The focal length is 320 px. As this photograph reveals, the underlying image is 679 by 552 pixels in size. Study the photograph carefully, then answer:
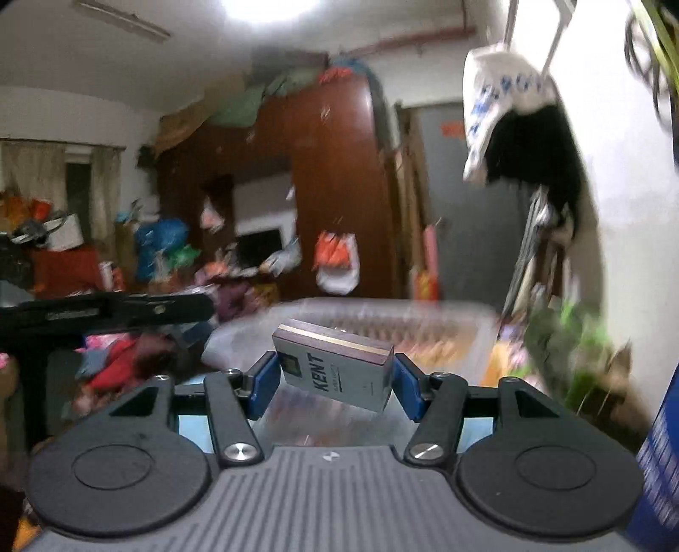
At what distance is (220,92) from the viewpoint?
2.851 m

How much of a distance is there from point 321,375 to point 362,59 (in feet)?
11.595

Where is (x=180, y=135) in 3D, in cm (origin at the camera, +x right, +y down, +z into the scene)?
(-184.4, -173.9, 312.1)

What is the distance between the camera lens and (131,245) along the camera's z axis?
3.117m

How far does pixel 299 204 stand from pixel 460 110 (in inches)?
66.00

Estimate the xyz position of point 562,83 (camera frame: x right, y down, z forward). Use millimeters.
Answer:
(900, -799, 829)

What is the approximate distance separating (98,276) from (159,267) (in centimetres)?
74.0

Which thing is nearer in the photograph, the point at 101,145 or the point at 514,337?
the point at 514,337

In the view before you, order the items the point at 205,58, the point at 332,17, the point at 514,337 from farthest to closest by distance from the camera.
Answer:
the point at 205,58
the point at 332,17
the point at 514,337

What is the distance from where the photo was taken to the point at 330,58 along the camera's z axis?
272.4cm

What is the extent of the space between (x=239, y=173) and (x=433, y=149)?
191.7cm

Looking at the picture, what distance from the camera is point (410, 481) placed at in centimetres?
5.0

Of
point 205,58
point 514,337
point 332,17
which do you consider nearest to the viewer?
point 514,337

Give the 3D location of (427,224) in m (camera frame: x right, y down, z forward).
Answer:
(0.798, -0.519, 2.701)

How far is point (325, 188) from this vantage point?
8.430 ft

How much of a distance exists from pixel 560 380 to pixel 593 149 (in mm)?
782

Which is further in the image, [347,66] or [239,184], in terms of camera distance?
[239,184]

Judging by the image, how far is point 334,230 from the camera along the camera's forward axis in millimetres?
2601

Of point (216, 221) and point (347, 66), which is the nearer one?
point (347, 66)

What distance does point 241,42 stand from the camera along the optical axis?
8.231 feet

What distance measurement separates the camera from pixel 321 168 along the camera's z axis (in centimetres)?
255.5

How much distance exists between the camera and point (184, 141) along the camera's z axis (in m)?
3.109

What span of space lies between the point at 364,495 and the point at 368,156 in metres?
2.579
